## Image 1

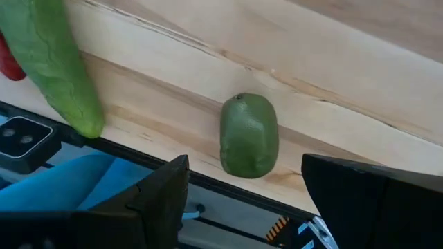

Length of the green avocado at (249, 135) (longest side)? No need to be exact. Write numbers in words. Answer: Six centimetres
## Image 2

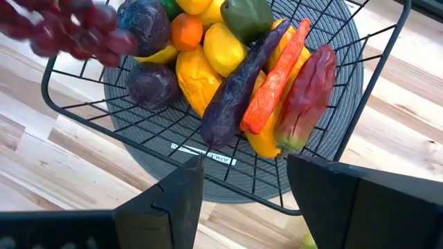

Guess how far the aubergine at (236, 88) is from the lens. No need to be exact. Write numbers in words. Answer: Twenty-four centimetres
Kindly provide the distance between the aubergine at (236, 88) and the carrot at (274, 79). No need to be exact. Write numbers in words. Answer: Four centimetres
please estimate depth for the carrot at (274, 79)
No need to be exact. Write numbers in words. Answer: Twenty-five centimetres
